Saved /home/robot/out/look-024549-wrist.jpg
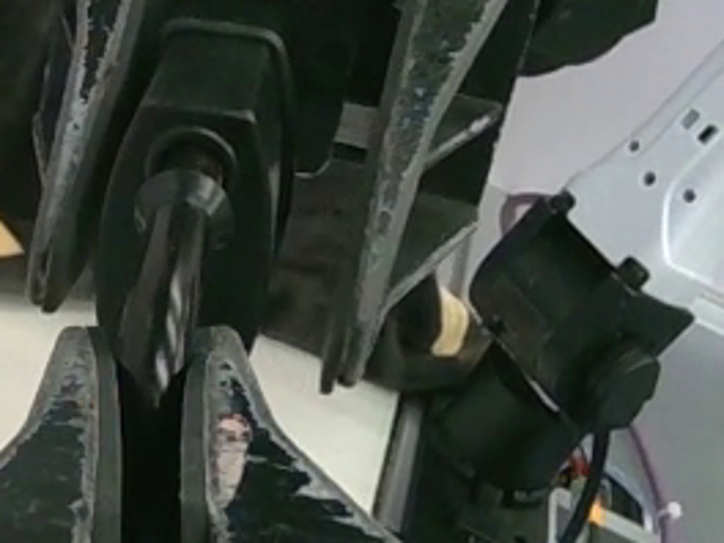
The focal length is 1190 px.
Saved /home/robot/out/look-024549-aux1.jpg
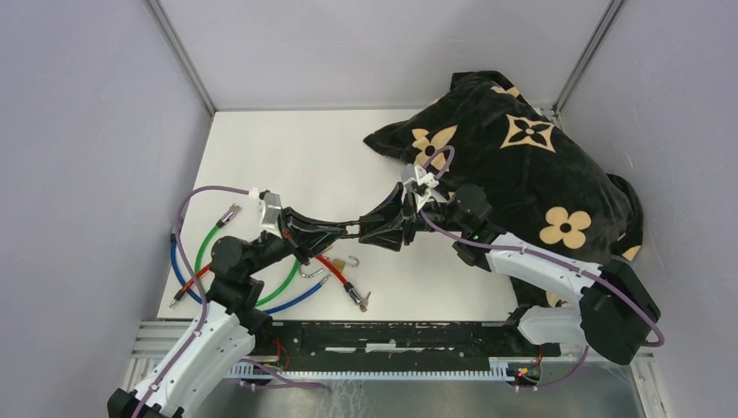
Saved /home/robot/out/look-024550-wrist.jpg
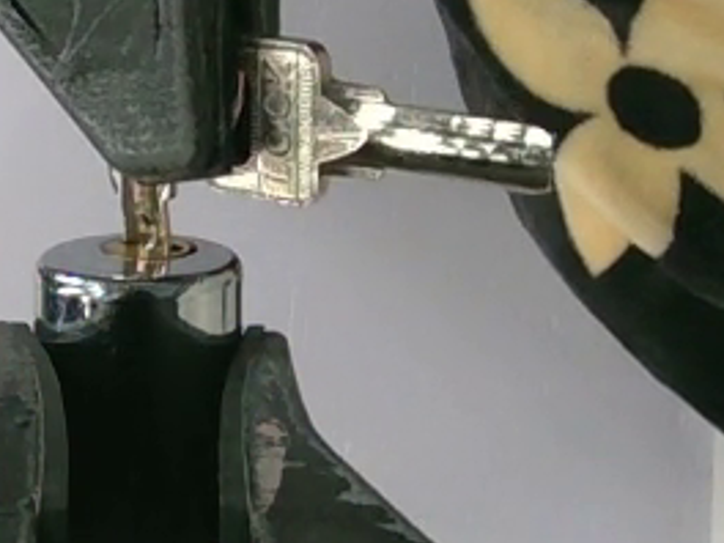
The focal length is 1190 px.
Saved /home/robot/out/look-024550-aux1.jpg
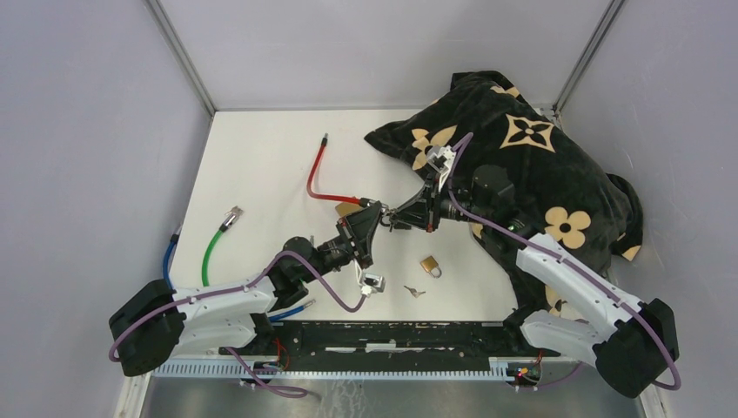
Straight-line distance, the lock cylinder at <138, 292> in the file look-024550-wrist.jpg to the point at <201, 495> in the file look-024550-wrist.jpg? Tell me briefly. Around 3.9 centimeters.
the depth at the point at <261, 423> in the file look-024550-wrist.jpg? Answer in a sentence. The camera is 10.9 centimeters from the point at <261, 423> in the file look-024550-wrist.jpg.
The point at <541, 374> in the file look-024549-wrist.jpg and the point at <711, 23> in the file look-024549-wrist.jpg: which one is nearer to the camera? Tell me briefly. I'd say the point at <541, 374> in the file look-024549-wrist.jpg.
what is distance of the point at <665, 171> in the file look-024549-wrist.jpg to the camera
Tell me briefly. About 52.5 centimeters from the camera.
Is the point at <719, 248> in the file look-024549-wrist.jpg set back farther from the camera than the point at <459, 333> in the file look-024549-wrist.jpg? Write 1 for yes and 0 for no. 0
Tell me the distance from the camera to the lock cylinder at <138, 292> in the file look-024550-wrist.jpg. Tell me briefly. Around 12.7 centimeters.
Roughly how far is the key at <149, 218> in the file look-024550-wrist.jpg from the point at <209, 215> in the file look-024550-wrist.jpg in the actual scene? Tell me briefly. It's about 59.7 centimeters.
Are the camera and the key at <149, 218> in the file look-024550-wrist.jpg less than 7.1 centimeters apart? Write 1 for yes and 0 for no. 0
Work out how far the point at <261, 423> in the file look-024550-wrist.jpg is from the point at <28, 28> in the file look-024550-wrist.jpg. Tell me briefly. approx 5.6 centimeters
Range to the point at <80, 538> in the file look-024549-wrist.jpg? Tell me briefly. Estimated at 8.2 centimeters.
